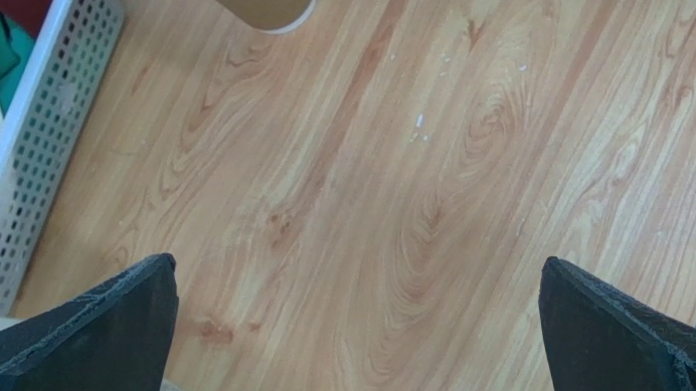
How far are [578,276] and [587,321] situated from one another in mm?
12

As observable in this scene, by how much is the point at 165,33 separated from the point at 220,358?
0.875 feet

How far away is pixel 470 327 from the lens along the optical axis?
0.423 m

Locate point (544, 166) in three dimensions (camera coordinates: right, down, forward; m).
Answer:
(0.131, -0.019, 0.432)

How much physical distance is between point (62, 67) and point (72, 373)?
0.426m

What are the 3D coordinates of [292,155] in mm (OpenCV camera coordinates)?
(-41, -30, 484)

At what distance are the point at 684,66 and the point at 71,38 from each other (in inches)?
16.63

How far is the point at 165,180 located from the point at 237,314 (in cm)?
12.2

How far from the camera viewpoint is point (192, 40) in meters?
0.531

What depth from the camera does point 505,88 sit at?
45.1cm

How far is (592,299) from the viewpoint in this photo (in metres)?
0.115

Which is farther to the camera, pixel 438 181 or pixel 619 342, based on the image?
pixel 438 181

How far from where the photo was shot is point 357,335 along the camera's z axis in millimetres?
441

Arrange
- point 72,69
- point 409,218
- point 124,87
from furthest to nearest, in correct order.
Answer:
point 124,87 → point 72,69 → point 409,218

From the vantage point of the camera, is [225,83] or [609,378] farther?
[225,83]

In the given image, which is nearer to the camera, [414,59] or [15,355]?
[15,355]

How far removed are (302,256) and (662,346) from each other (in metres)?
0.382

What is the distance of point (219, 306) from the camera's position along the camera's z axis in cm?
47.3

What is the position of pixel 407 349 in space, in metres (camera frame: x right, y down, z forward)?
(0.040, 0.101, 0.430)

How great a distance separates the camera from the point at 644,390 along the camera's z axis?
0.306 ft

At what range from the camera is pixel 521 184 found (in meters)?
0.433

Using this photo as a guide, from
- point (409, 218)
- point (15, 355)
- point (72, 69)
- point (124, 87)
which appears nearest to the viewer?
point (15, 355)

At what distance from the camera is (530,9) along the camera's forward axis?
458 millimetres
